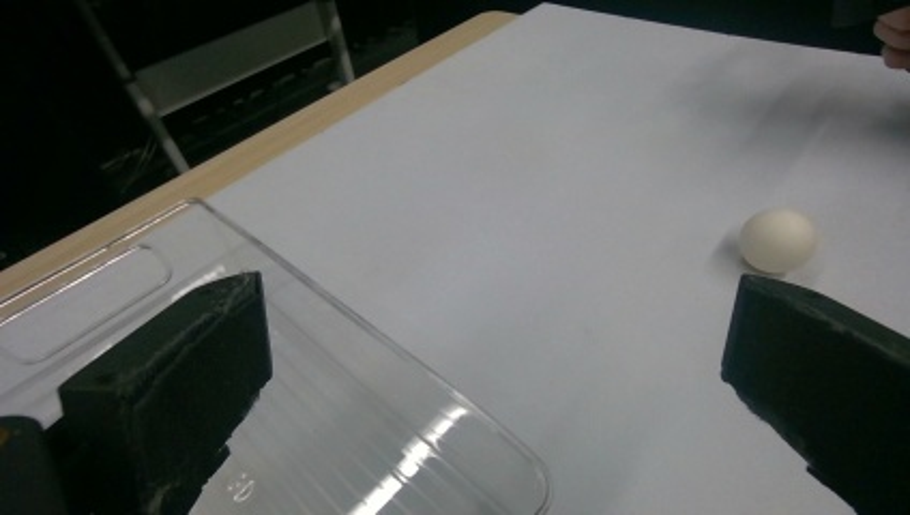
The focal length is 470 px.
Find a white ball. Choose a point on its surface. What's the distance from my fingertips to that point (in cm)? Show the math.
Where the fingertips would meet: pixel (494, 288), depth ≈ 11.4 cm
White ball: pixel (778, 241), depth ≈ 27.1 cm
Ahead = object depth - fingertip depth = 27.1 - 11.4 = 15.7 cm
Right of the fingertips ≈ 18.0 cm
Down from the fingertips ≈ -1.7 cm
Total distance = sqrt(ahead^2 + right^2 + down^2) = sqrt(15.7^2 + 18.0^2 + (-1.7)^2) = 23.9 cm
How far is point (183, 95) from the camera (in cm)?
164.3
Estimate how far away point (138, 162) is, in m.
1.516
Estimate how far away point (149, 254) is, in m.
0.373
